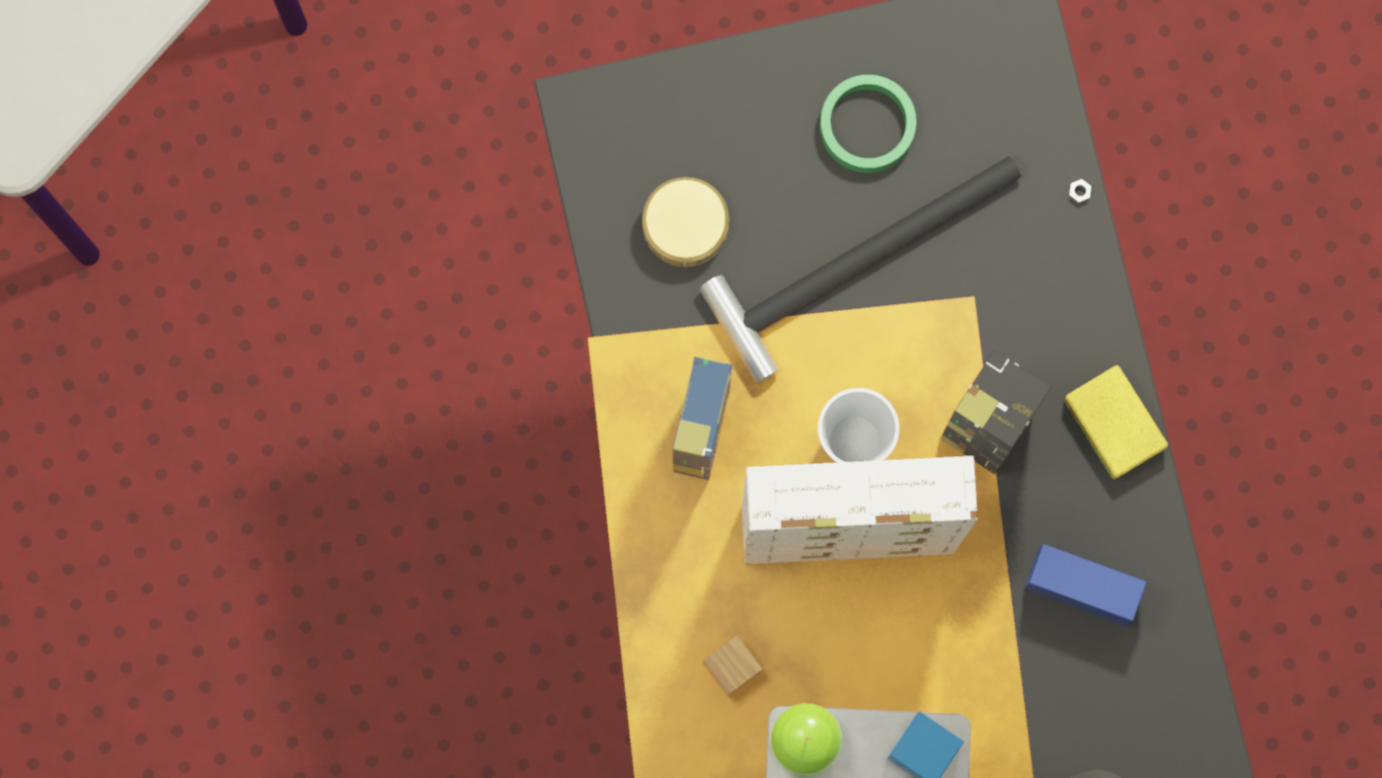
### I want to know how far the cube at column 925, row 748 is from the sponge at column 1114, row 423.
0.44 m

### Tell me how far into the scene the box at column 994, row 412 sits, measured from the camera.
3.33 m

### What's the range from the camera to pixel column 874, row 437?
3.52 m

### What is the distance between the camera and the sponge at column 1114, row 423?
3.49 m

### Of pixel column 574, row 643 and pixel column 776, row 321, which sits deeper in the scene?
pixel column 574, row 643

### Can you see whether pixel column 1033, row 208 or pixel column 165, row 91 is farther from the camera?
pixel column 165, row 91

